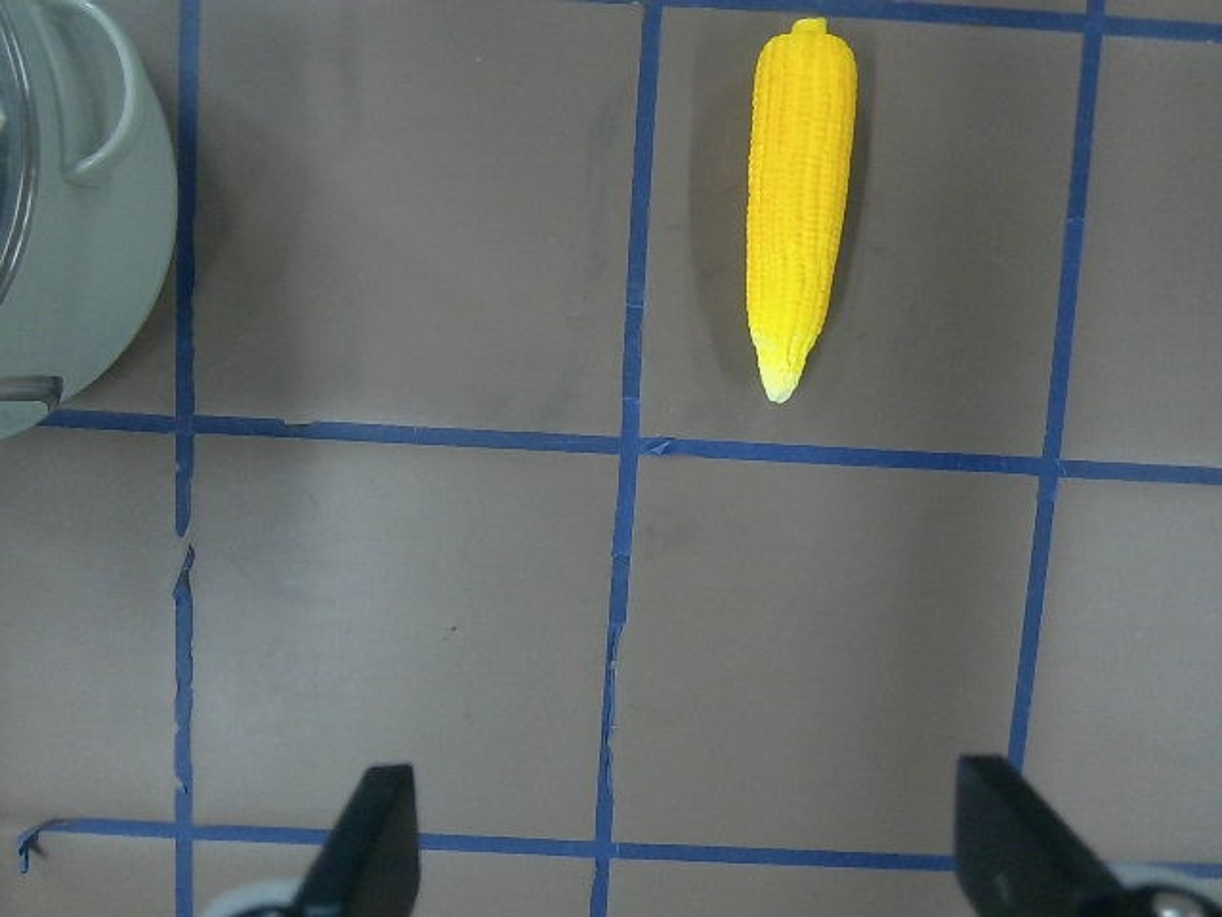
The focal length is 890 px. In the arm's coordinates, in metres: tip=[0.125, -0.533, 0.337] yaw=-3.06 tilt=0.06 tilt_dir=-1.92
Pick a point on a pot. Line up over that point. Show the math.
Pot: at (86, 157)
Spot straight below the gripper: (627, 533)
Error right in the picture: about -0.215 m
Error up in the picture: about 0.173 m
Picture right, in the arm's axes = (cos(yaw), sin(yaw)) = (cos(-3.06), sin(-3.06)) = (-0.997, -0.082)
Picture up, in the arm's axes = (-sin(yaw), cos(yaw)) = (0.082, -0.997)
Move = error right * picture right + error up * picture up = -0.215 * (-0.997, -0.082) + 0.173 * (0.082, -0.997) = (0.229, -0.155) m
New position = tip + move = (0.125, -0.533) + (0.229, -0.155) = (0.354, -0.688) m
Length of the move = sqrt(0.229^2 + (-0.155)^2) = 0.277 m
Lined up before moving (within 0.02 m)? 0.277 >= 0.02, so no
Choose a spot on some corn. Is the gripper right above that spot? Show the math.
Corn: at (804, 104)
Spot straight below the gripper: (627, 533)
Error right in the picture: about 0.089 m
Error up in the picture: about 0.214 m
Picture right, in the arm's axes = (cos(yaw), sin(yaw)) = (cos(-3.06), sin(-3.06)) = (-0.997, -0.082)
Picture up, in the arm's axes = (-sin(yaw), cos(yaw)) = (0.082, -0.997)
Move = error right * picture right + error up * picture up = 0.089 * (-0.997, -0.082) + 0.214 * (0.082, -0.997) = (-0.071, -0.221) m
New position = tip + move = (0.125, -0.533) + (-0.071, -0.221) = (0.054, -0.754) m
Length of the move = sqrt((-0.071)^2 + (-0.221)^2) = 0.232 m
Lined up (within 0.02 m)? 0.232 >= 0.02, so no
